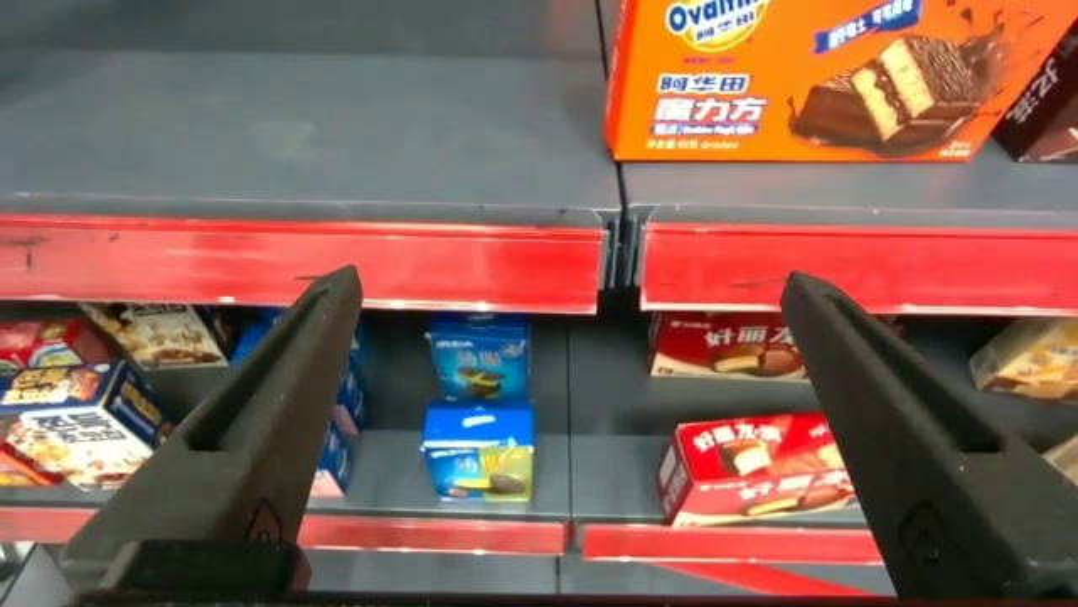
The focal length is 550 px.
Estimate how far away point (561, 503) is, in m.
0.568
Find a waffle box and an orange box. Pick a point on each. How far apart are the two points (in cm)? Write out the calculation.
Waffle box: pixel (750, 469), depth ≈ 47.2 cm
Orange box: pixel (854, 81), depth ≈ 23.6 cm
Offset across the image ≈ 24.3 cm
Depth offset = 47.2 - 23.6 = 23.6 cm
Straight-line distance = √(offset across the image² + depth offset²) = √(24.3² + 23.6²) = 33.9 cm
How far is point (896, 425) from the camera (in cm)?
8.7
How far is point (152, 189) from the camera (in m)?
0.252
